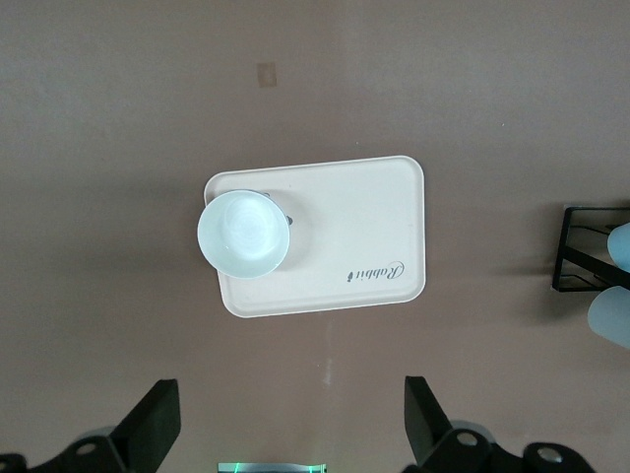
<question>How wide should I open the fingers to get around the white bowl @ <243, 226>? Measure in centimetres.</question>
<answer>Approximately 11.8 cm</answer>
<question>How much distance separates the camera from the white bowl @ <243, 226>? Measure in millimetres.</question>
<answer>Approximately 534 mm</answer>
